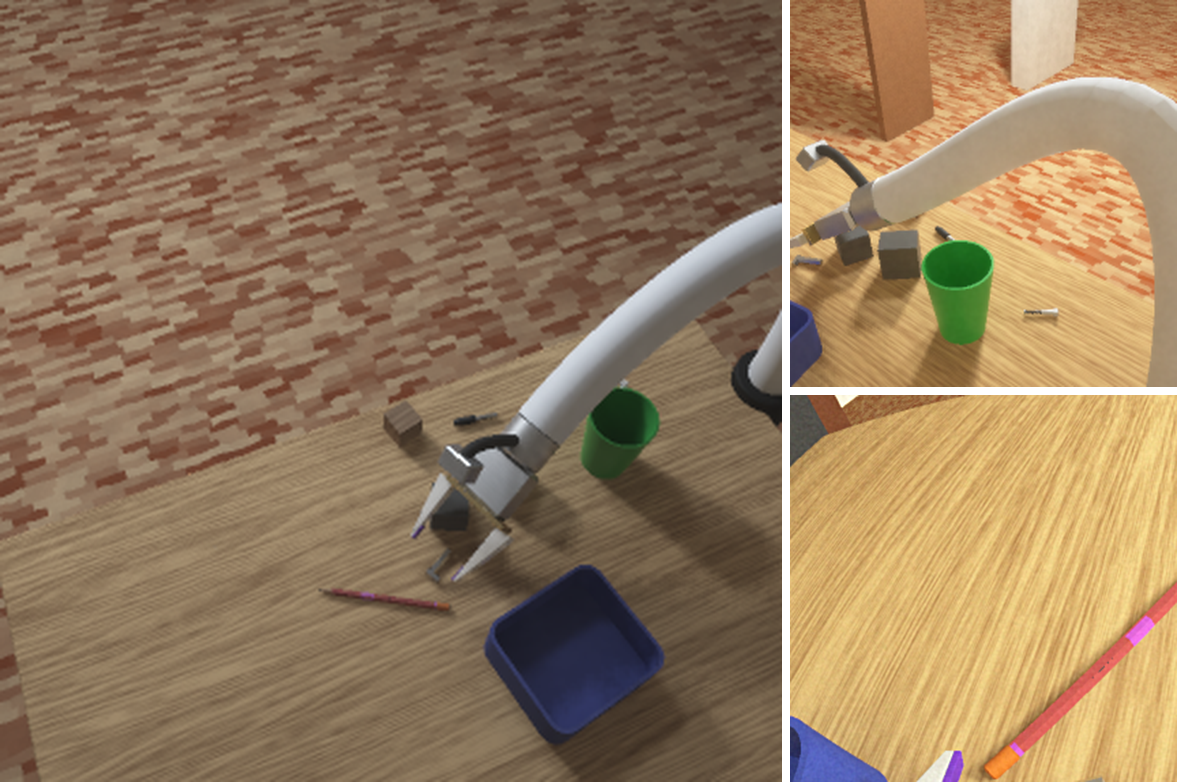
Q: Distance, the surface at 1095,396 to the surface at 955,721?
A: 358 millimeters
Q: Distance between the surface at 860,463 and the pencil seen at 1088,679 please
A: 434 millimeters
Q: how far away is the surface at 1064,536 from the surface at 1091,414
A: 182 millimeters
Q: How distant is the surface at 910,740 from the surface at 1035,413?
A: 348 millimeters
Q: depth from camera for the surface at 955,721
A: 190 millimeters
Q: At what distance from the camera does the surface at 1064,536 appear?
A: 251 millimeters
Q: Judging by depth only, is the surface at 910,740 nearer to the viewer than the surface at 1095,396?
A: yes
